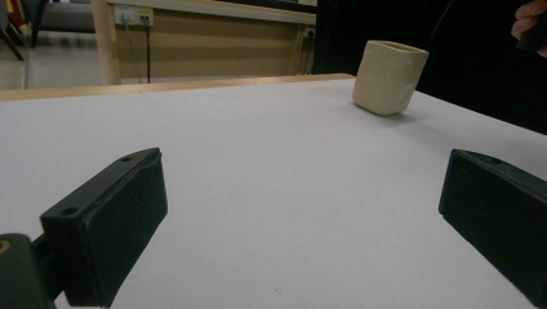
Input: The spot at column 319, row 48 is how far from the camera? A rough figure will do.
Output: Roughly 154 centimeters.
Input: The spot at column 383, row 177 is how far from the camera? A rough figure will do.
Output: Roughly 31 centimeters.
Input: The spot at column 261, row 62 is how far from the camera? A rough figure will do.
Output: Roughly 184 centimeters.
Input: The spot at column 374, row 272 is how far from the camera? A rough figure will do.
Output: Roughly 19 centimeters.
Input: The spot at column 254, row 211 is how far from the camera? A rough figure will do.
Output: Roughly 23 centimeters.
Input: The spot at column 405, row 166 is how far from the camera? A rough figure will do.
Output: Roughly 33 centimeters.
